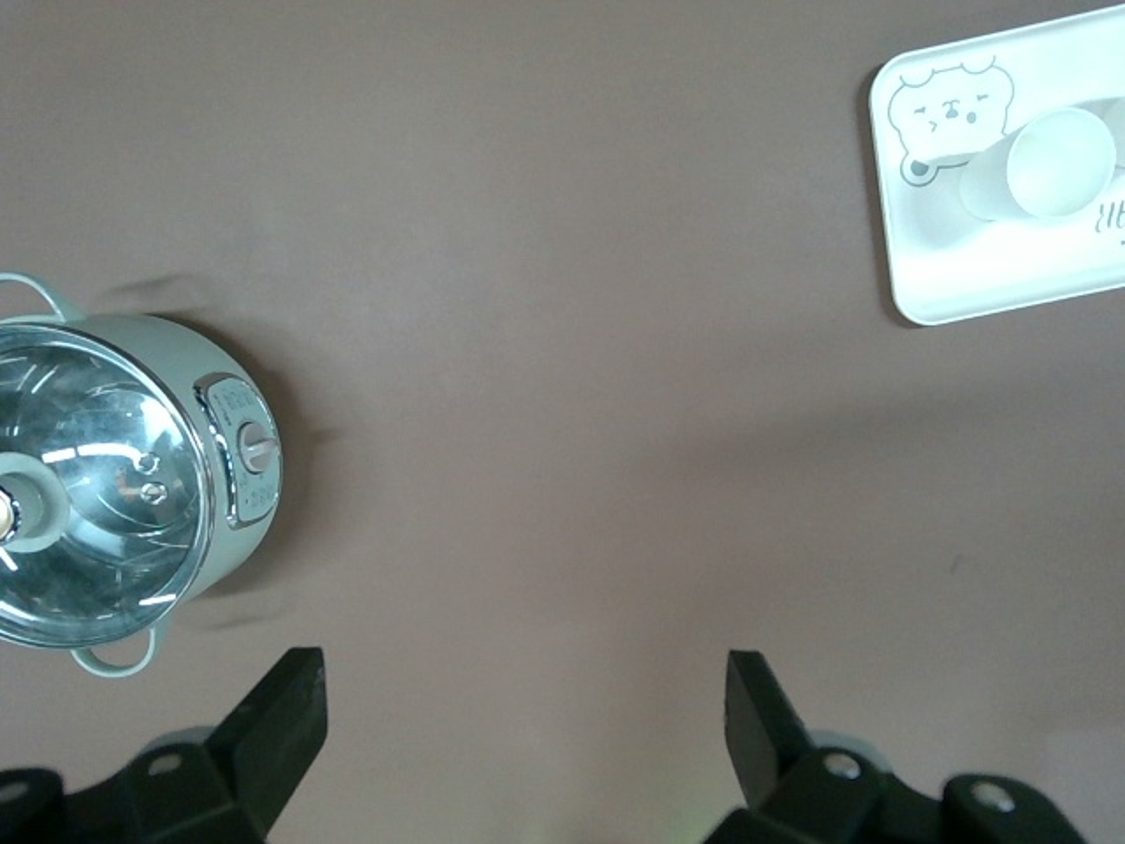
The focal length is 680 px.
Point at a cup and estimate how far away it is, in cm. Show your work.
Pixel: (1041, 174)
Edges: (1018, 128), (1062, 216)
Span in pixels = sqrt((1062 - 1018)^2 + (216 - 128)^2) = 98 px
Real span: about 7.3 cm
Depth = focal length * real span / span in pixels = 680 * 7.3 / 98 = 50.7 cm
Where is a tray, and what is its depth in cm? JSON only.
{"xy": [958, 264], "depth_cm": 57.8}
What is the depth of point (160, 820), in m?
0.088
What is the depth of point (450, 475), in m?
0.617
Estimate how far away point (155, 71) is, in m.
0.561
